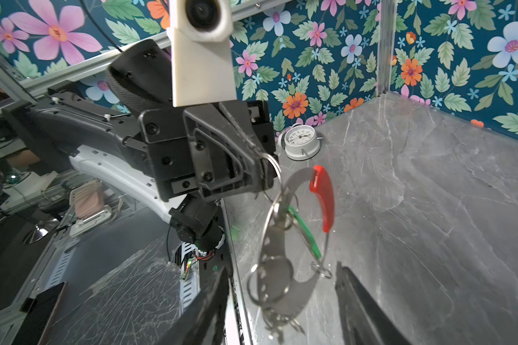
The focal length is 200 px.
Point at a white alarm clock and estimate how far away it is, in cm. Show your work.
Position in the image: (300, 144)
Edges: (285, 153), (315, 131)
Size in pixels = √((315 − 285)² + (153 − 131)²) = 37 px
Actual size ≈ 11.2 cm
Distance = focal length × actual size / size in pixels = 200 × 11.2 / 37 = 60.5 cm
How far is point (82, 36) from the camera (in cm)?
46.7
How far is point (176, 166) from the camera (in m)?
0.150
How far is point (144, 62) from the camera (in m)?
0.189
